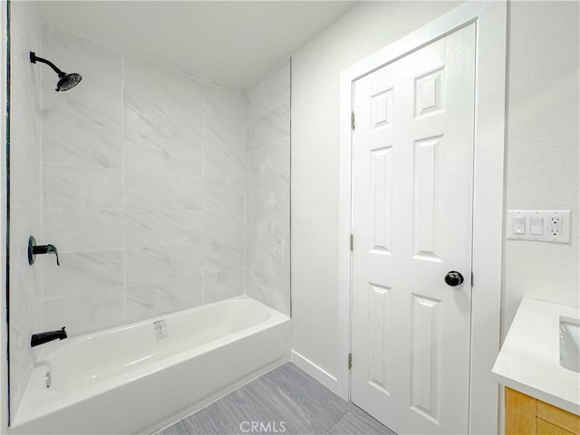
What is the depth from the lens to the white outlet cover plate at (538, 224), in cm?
95.3
